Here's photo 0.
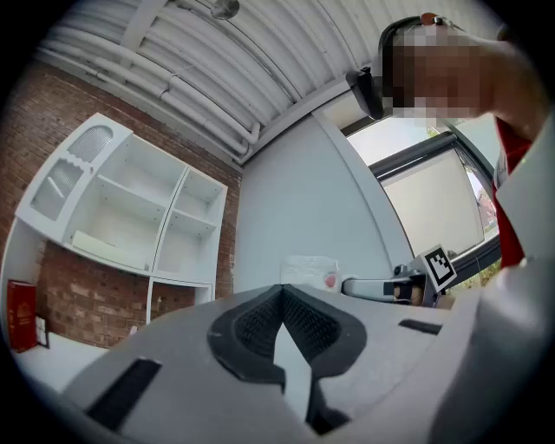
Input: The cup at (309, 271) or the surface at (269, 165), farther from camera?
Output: The surface at (269, 165)
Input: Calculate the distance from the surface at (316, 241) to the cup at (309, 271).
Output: Around 557 mm
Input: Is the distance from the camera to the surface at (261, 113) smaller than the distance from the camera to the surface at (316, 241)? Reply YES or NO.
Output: NO
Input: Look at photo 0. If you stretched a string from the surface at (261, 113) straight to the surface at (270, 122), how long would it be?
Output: Around 162 mm
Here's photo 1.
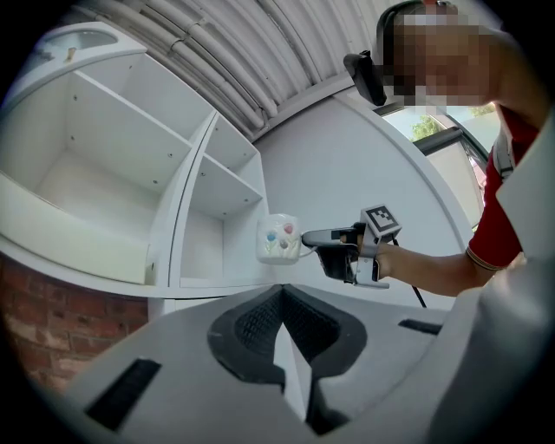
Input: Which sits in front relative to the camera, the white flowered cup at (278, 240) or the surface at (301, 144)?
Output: The white flowered cup at (278, 240)
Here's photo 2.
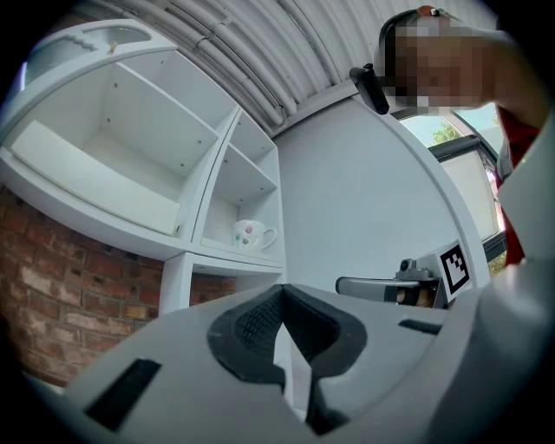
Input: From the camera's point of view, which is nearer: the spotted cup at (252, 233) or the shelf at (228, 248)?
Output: The shelf
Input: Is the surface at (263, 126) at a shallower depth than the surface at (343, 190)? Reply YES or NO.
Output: NO
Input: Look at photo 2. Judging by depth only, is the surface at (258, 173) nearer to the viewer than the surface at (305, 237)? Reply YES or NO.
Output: YES
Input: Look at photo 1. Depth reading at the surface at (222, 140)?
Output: Around 535 mm
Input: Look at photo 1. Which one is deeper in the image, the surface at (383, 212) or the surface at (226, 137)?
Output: The surface at (226, 137)
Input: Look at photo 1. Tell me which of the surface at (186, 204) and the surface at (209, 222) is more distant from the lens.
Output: The surface at (209, 222)
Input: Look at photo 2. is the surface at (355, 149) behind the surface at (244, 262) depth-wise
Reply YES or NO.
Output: YES
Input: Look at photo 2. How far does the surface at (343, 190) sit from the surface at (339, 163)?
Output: Around 232 mm
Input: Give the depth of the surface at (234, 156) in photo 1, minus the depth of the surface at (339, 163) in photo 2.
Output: -194 mm
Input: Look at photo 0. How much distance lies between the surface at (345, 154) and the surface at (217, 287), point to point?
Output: Around 1304 mm
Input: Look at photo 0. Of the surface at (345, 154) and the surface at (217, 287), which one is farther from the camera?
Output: The surface at (217, 287)
